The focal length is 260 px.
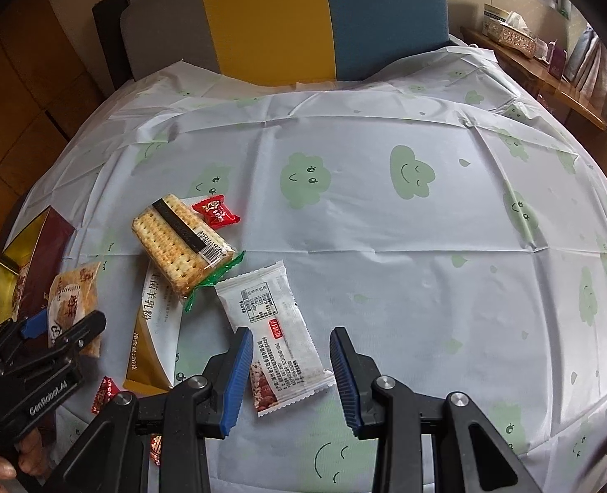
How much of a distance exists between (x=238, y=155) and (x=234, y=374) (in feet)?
0.713

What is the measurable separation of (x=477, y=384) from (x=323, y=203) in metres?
0.179

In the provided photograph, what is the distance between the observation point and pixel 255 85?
26.04 inches

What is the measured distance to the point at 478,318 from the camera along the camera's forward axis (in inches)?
5.62

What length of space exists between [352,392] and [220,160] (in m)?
0.241

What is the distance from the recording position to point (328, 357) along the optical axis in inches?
5.68

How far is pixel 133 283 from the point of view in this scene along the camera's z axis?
181 mm

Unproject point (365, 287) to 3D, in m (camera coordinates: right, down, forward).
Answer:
(0.041, 0.027, 0.165)

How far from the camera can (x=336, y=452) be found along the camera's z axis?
0.112 m

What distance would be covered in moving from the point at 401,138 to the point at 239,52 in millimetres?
697

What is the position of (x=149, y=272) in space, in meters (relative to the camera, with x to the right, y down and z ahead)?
(-0.120, 0.018, 0.172)

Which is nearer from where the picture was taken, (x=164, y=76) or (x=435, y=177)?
(x=435, y=177)

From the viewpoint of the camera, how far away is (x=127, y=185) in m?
0.246

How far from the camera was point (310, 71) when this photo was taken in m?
0.658

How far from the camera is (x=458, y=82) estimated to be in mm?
434

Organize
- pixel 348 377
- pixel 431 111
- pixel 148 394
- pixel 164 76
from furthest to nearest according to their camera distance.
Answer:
pixel 164 76 > pixel 431 111 > pixel 148 394 > pixel 348 377

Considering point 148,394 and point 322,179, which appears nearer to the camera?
point 148,394

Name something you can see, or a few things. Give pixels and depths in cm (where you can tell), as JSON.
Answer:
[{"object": "tin", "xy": [44, 246]}, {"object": "red candy", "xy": [215, 213], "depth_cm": 19.1}, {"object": "white-and-gold packet", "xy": [156, 341], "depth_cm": 14.5}, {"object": "cracker pack", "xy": [177, 246], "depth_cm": 16.5}, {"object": "white nut-bar packet", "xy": [276, 333], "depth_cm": 14.4}, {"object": "wooden shelf", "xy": [545, 80]}]
